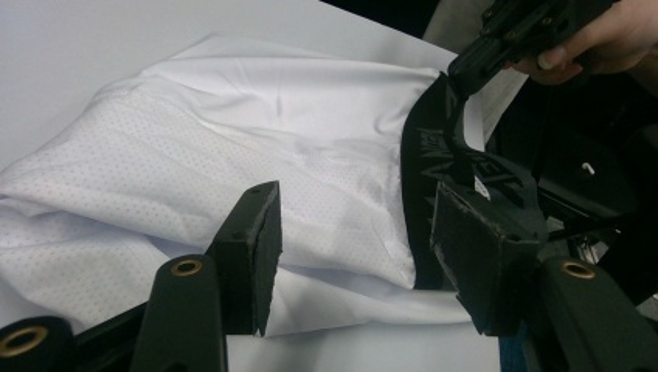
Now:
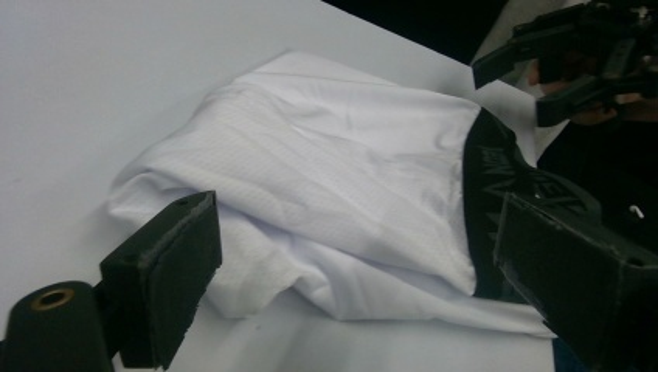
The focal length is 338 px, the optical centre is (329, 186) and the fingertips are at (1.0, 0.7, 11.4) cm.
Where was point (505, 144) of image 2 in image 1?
[445, 125]
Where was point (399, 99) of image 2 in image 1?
[340, 75]
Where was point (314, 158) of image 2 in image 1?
[227, 157]
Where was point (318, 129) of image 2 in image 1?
[237, 121]
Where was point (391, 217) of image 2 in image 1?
[320, 213]
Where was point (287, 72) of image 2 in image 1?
[205, 54]
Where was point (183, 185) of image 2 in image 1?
[55, 208]
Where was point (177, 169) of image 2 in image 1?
[42, 191]
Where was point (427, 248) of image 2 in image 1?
[360, 245]
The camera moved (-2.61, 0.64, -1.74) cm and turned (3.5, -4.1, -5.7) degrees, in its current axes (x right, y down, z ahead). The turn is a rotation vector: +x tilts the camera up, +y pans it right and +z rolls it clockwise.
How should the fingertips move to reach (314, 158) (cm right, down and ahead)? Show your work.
Same point in image 1: (227, 157)
Lens distortion: small
Without the rotation = (227, 157) rotated by (-3.5, 4.1, 5.7) degrees = (255, 169)
Parallax in x = 255 − 314 = -59 px
Pixels from centre = 255 − 329 = -74 px
Depth = (focal length × move right − pixels from centre × move ahead) / parallax = (338 × (-2.61) − (-74) × (-1.74)) / (-59) = (-882.18 − 128.76) / (-59) = -1010.94 / (-59) = 17.1 cm
Right of the camera = (x − centre x) × depth / focal length = (314 − 329) × 17.1 / 338 = -0.8 cm
Down from the camera = (y − centre y) × depth / focal length = (158 − 186) × 17.1 / 338 = -1.4 cm
From the fingertips = (right, down, depth) − fingertips = (-0.8, -1.4, 17.1) − (1.0, 0.7, 11.4) = (-1.8, -2.1, 5.7) cm
Between the fingers? no
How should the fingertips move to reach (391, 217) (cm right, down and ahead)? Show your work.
Same point in image 1: (320, 213)
Lens distortion: small
Without the rotation = (320, 213) rotated by (-3.5, 4.1, 5.7) degrees = (340, 234)
Parallax in x = 340 − 391 = -51 px
Pixels from centre = 340 − 329 = 11 px
Depth = (focal length × move right − pixels from centre × move ahead) / parallax = (338 × (-2.61) − 11 × (-1.74)) / (-51) = (-882.18 − (-19.14)) / (-51) = -863.04 / (-51) = 16.9 cm
Right of the camera = (x − centre x) × depth / focal length = (391 − 329) × 16.9 / 338 = 3.1 cm
Down from the camera = (y − centre y) × depth / focal length = (217 − 186) × 16.9 / 338 = 1.5 cm
From the fingertips = (right, down, depth) − fingertips = (3.1, 1.5, 16.9) − (1.0, 0.7, 11.4) = (2.1, 0.8, 5.5) cm
Between the fingers? no
